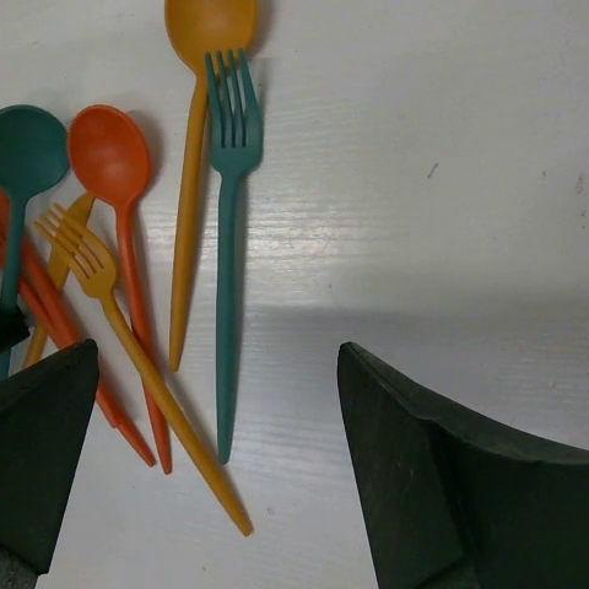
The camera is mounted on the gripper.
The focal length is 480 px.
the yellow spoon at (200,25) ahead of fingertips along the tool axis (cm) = 13.0
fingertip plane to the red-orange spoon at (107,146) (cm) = 10.9
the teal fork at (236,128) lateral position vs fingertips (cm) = 0.6 to the right
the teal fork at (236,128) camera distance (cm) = 20.1
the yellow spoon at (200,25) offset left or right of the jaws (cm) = 0.9 to the left
